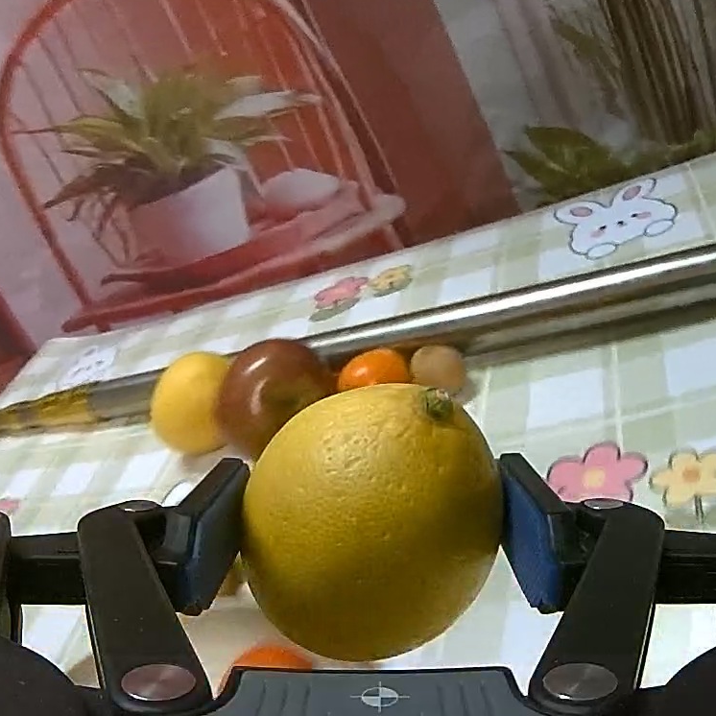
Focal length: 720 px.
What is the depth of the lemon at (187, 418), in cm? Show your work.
Physical size: about 5.8 cm
Edge pixels: (185, 455), (191, 353)
Apparent size = sqrt((191 - 185)^2 + (455 - 353)^2) = 102 px
Depth = focal length * physical size / apparent size = 720 * 5.8 / 102 = 40.9 cm
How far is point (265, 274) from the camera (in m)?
0.794
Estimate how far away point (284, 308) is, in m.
0.538
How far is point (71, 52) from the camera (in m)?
0.676
